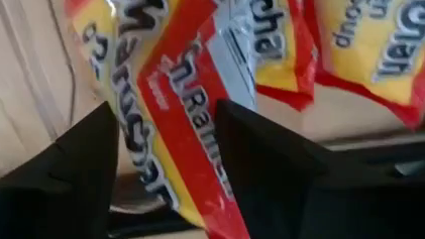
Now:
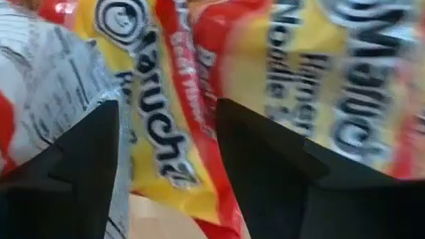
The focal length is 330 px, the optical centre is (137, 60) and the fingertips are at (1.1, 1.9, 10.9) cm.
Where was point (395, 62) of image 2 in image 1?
out of view
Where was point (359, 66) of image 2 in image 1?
out of view
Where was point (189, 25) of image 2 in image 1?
out of view
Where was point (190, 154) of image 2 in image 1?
[286, 28]
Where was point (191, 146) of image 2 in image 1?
[288, 21]
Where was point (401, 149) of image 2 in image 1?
out of view
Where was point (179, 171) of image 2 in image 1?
[273, 46]
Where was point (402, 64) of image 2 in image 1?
out of view
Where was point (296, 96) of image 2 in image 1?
out of view
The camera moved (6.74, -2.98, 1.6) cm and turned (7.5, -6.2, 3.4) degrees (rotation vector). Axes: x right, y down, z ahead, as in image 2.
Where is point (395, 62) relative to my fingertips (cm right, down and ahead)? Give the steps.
Same point in image 1: out of view, so can't triangulate
Depth by eye ≈ 9.2 cm
Right of the camera = (x - centre x) × depth / focal length = (395 - 137) × 9.2 / 330 = 7.2 cm
Down from the camera = (y - centre y) × depth / focal length = (62 - 60) × 9.2 / 330 = 0.1 cm
Offset = (right, down, depth) - fingertips = (7.2, 0.1, 9.2) - (1.1, 1.9, 10.9) = (6.1, -1.8, -1.7) cm
Would closing now pinch that exact spot? no
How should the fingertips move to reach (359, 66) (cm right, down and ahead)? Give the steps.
Same point in image 1: out of view, so can't triangulate
Depth by eye ≈ 9.5 cm
Right of the camera = (x - centre x) × depth / focal length = (359 - 137) × 9.5 / 330 = 6.4 cm
Down from the camera = (y - centre y) × depth / focal length = (66 - 60) × 9.5 / 330 = 0.2 cm
Offset = (right, down, depth) - fingertips = (6.4, 0.2, 9.5) - (1.1, 1.9, 10.9) = (5.3, -1.7, -1.4) cm
Would closing now pinch that exact spot? no
